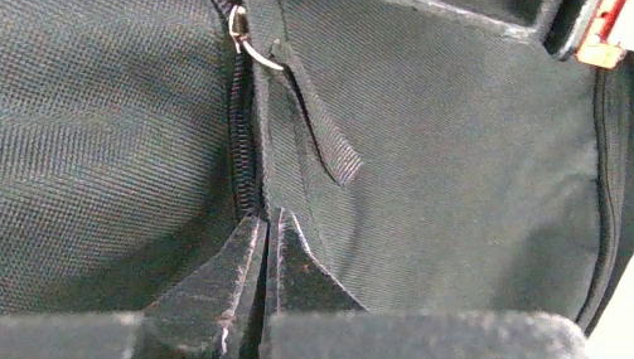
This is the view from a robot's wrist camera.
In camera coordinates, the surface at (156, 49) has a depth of 138 millimetres.
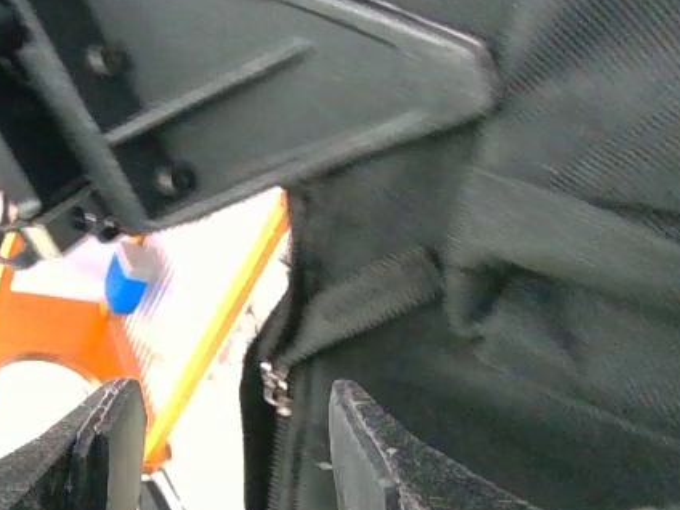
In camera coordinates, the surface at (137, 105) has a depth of 155 millimetres.
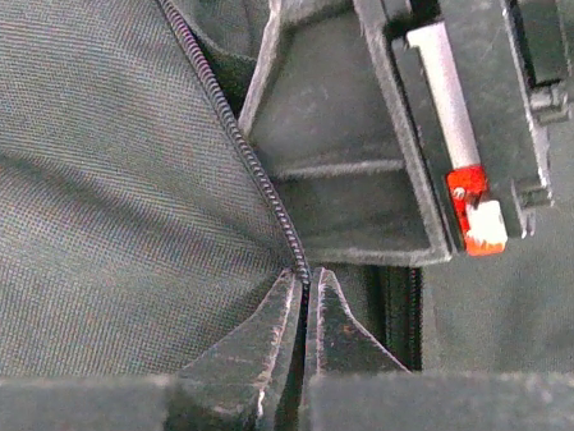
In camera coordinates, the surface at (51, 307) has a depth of 155 millimetres.
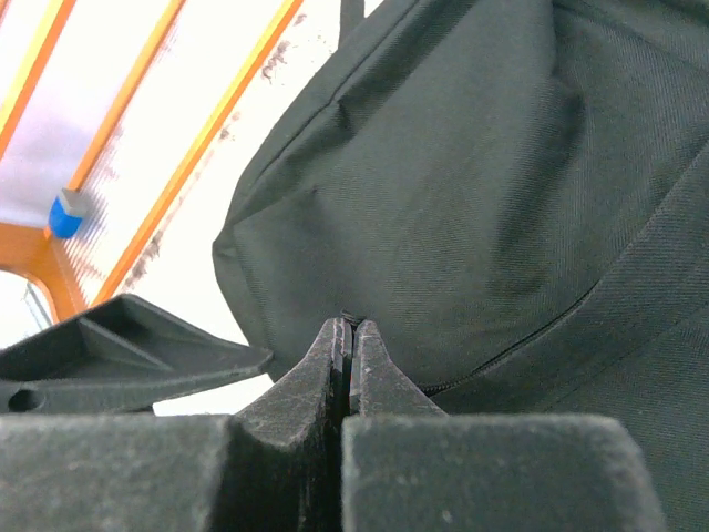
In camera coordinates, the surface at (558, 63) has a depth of 214 millimetres.
